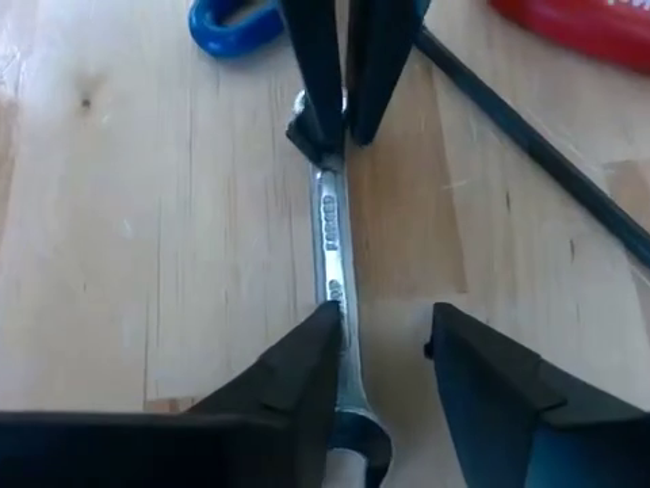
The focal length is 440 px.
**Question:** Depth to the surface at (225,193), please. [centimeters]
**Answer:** 12.2 cm

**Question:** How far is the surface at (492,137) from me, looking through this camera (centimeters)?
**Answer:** 12.0 cm

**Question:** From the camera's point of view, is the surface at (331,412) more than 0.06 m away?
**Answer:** yep

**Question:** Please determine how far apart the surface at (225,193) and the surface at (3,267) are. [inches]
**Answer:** 2.5 in

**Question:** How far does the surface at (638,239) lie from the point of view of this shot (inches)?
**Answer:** 4.3 in

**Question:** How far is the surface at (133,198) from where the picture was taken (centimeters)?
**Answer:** 12.4 cm

